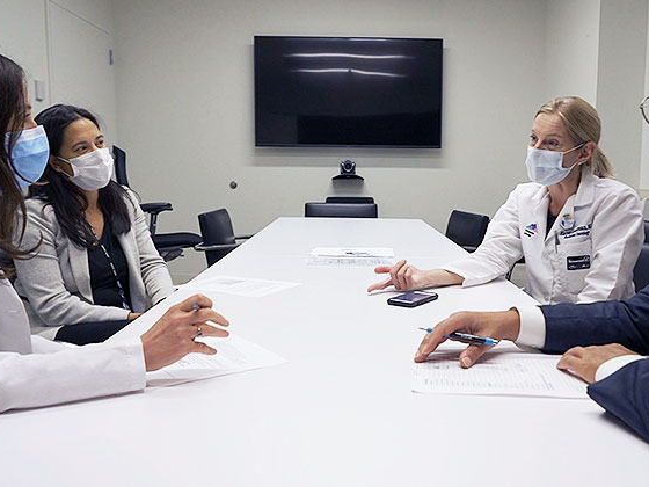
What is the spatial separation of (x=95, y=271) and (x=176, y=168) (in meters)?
3.54

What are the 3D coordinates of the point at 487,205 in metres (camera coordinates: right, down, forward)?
(1.53, -0.35, 5.74)

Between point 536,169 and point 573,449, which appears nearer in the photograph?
point 573,449

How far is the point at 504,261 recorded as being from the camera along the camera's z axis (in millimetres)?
2145

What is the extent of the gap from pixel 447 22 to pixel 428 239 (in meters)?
3.14

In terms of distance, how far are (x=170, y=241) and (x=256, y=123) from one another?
1897 mm

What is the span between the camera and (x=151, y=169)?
5.75 m

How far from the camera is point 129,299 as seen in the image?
2472 millimetres

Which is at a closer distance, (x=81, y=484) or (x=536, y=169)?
(x=81, y=484)

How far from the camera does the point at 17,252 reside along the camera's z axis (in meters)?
1.31

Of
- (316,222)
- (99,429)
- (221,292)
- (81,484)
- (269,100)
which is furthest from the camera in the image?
(269,100)

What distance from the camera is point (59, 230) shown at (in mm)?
2224

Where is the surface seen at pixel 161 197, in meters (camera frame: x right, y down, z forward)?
(-1.49, -0.42, 5.77)

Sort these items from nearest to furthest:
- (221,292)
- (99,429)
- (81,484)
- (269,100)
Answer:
1. (81,484)
2. (99,429)
3. (221,292)
4. (269,100)

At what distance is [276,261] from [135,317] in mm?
577

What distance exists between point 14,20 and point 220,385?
3796 mm

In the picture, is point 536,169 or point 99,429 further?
point 536,169

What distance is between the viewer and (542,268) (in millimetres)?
2088

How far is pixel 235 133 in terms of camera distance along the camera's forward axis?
5687mm

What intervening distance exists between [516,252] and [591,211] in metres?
0.33

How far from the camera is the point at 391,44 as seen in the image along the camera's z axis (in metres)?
5.51

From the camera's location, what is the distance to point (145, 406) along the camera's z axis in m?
1.00

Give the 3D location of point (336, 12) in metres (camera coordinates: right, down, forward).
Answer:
(0.11, -2.08, 5.57)
